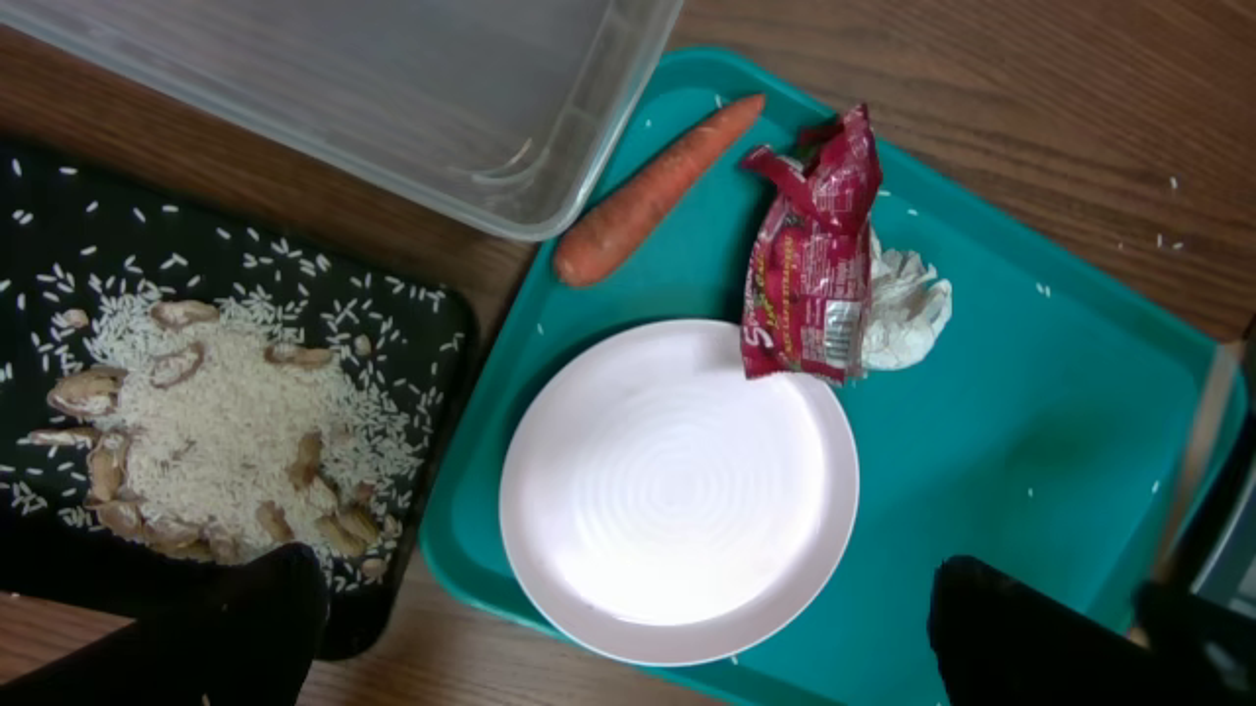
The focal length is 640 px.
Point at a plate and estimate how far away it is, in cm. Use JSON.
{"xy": [681, 473], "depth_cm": 33.6}
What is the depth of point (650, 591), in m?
0.343
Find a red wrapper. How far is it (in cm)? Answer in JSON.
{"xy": [809, 277], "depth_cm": 30.6}
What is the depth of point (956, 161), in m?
0.341
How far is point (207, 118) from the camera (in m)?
0.287
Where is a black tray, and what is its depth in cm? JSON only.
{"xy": [67, 565], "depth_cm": 29.5}
